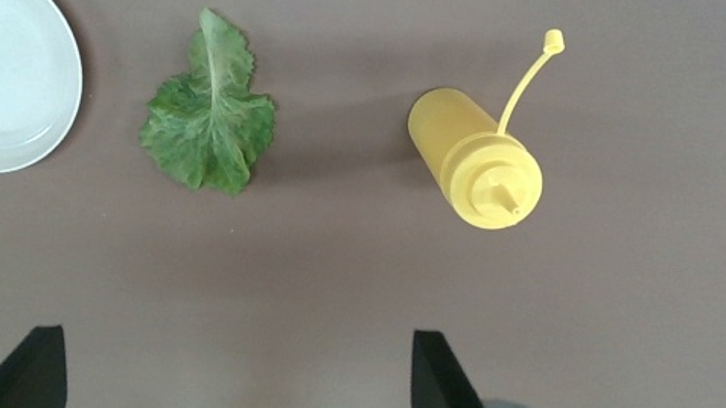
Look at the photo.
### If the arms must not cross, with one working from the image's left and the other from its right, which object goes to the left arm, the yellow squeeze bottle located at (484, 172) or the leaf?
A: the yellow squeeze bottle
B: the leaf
B: the leaf

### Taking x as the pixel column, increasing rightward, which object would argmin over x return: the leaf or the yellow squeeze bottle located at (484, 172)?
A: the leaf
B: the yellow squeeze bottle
A: the leaf

